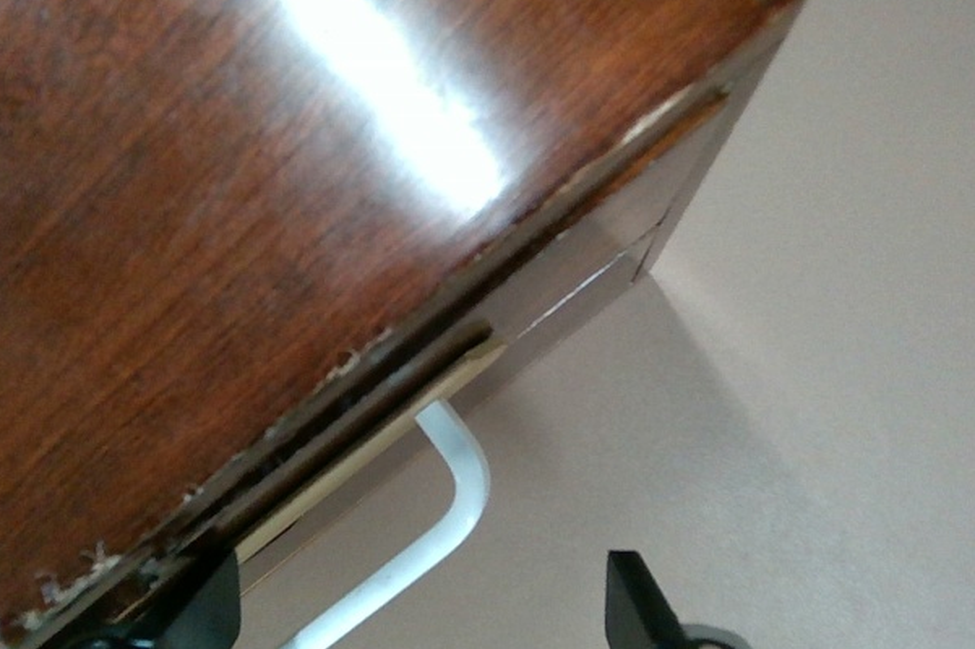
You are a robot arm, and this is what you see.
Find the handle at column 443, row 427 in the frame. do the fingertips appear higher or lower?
Lower
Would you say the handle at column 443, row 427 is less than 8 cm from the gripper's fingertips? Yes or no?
Yes
